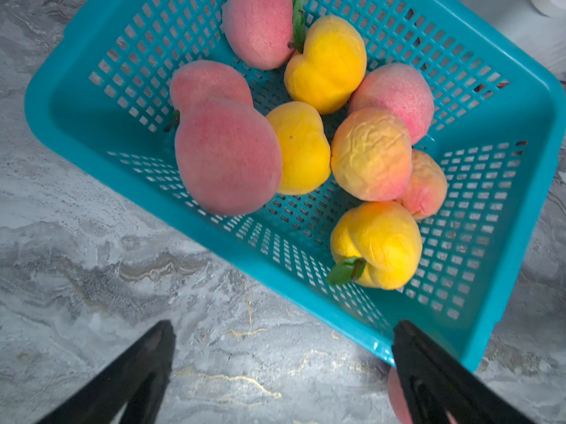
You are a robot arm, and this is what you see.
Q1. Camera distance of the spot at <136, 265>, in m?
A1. Approx. 0.247 metres

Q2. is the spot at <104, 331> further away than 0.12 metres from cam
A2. Yes

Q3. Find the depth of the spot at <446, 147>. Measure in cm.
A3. Approx. 27.9 centimetres

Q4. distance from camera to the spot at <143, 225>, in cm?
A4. Approx. 25.0 centimetres

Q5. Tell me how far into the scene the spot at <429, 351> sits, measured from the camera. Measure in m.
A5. Approx. 0.080 metres

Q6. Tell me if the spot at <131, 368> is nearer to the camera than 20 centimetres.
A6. Yes

